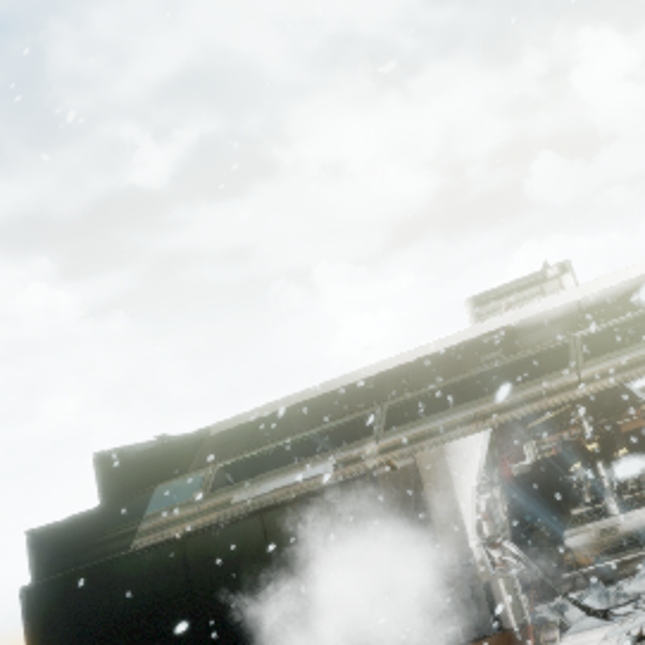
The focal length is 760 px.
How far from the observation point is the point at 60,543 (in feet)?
55.4

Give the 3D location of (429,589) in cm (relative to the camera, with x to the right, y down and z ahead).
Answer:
(175, 386, 1250)

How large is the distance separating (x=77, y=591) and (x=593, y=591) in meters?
8.97

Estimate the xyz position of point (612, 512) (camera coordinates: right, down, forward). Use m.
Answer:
(6.54, 4.16, 17.35)

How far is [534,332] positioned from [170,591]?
7428 mm

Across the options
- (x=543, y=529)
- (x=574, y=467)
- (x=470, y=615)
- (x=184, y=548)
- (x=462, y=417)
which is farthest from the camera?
(x=543, y=529)

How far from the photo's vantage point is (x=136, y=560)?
15.0 m

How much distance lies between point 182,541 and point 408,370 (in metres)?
4.74

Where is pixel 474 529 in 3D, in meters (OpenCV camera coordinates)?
(2.28, 2.86, 11.58)

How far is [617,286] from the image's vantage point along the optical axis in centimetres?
1338

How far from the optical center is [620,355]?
1133cm

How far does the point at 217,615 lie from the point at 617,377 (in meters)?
7.53

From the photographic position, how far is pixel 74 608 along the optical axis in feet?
51.3

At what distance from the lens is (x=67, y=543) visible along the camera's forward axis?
54.9 ft

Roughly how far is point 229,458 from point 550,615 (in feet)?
24.6

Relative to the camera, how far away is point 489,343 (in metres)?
14.4

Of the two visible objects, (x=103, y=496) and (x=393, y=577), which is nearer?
(x=393, y=577)

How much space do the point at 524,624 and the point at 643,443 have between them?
27.9 ft

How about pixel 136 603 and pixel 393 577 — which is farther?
pixel 136 603

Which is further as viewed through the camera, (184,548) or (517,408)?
(184,548)

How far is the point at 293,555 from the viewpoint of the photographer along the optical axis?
13.4 meters

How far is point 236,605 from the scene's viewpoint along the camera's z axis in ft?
45.8

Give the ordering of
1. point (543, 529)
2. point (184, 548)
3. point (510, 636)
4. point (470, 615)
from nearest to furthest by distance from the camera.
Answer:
point (510, 636)
point (470, 615)
point (184, 548)
point (543, 529)
